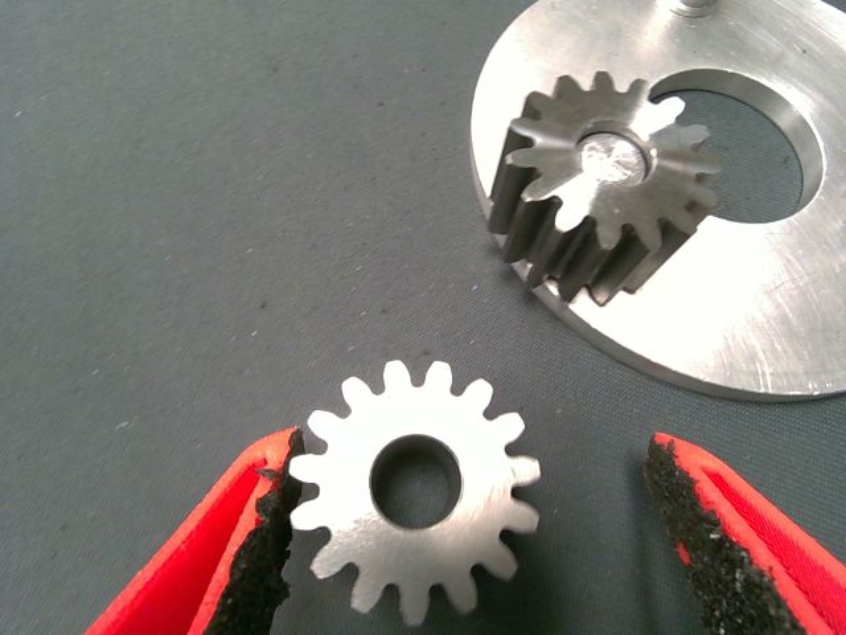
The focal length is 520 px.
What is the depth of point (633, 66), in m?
0.147
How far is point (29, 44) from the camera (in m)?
0.148
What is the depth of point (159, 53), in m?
0.149
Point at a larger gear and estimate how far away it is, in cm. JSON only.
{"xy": [415, 561], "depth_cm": 7.9}
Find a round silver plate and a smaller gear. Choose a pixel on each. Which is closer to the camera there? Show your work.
Round silver plate: at (742, 316), depth ≈ 12.2 cm
Smaller gear: at (600, 191), depth ≈ 9.7 cm
Compare the depths: 9.7 < 12.2
Closer: smaller gear
